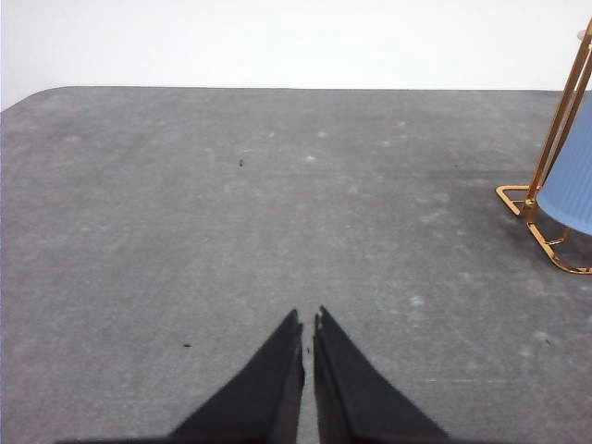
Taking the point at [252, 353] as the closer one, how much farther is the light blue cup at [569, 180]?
4.5 cm
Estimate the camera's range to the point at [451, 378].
23.5 cm
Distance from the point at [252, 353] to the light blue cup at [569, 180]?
24.3 cm
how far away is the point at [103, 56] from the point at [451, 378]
67.6 cm
